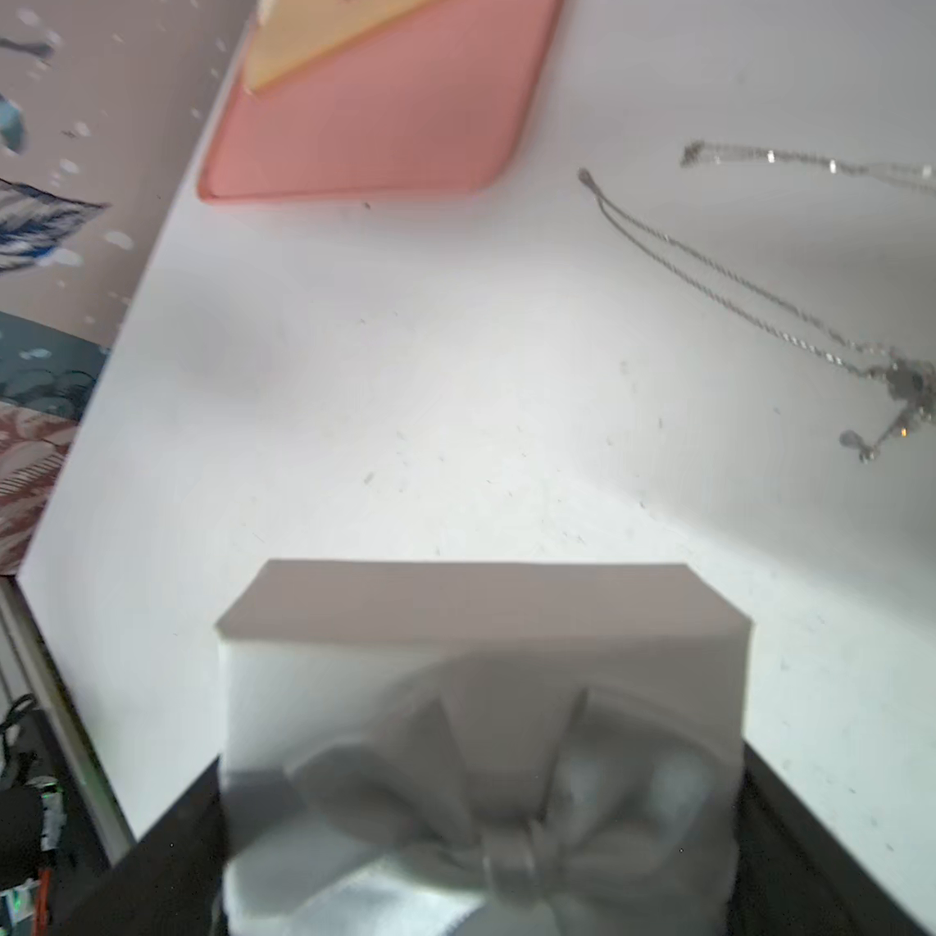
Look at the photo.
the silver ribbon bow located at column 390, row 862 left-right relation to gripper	Left.
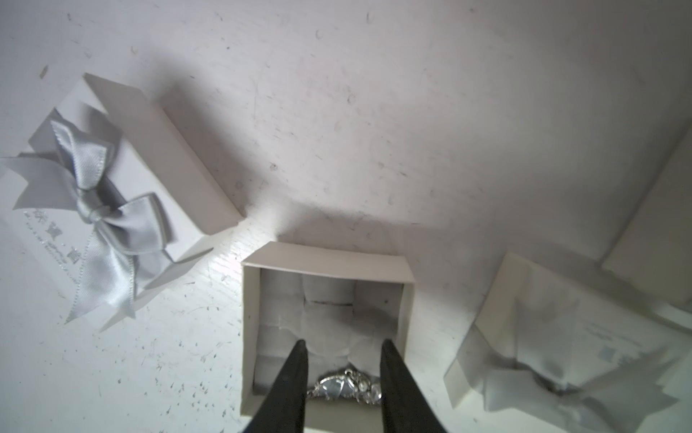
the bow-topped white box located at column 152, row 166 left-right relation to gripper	Left.
